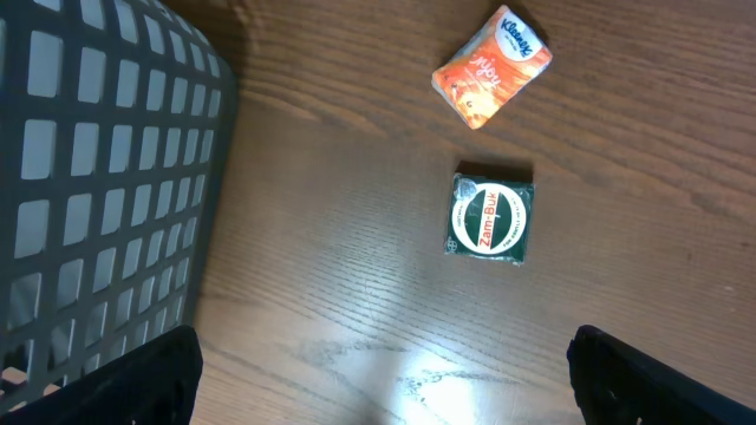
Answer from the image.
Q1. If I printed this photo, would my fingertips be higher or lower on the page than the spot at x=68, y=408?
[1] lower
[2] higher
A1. 2

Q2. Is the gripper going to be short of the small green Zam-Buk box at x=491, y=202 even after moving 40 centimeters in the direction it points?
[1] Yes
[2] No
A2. 2

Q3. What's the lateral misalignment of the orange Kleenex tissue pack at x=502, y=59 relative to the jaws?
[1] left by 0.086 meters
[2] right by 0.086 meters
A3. 2

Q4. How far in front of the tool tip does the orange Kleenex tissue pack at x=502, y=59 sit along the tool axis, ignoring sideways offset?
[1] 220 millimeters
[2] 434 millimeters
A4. 1

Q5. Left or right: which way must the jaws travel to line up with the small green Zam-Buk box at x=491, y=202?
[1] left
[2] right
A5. 2

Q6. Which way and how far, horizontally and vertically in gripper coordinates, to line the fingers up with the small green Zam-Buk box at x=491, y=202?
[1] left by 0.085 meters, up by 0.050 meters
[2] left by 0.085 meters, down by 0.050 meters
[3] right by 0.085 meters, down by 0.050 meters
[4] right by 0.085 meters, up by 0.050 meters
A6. 3

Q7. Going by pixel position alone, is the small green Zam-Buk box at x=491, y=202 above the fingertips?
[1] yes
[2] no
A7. 1

